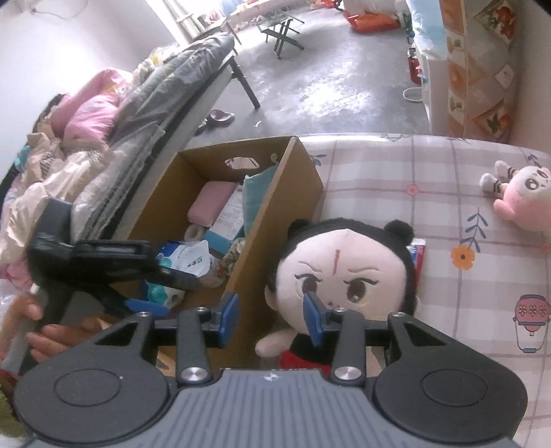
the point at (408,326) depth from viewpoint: 7.9 centimetres.
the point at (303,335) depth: 24.2 centimetres.
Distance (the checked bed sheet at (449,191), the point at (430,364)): 35.7 centimetres.
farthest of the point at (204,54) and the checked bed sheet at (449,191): The point at (204,54).
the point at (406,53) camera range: 125.6 centimetres.
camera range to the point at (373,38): 150.4 centimetres.
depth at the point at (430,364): 5.4 centimetres.
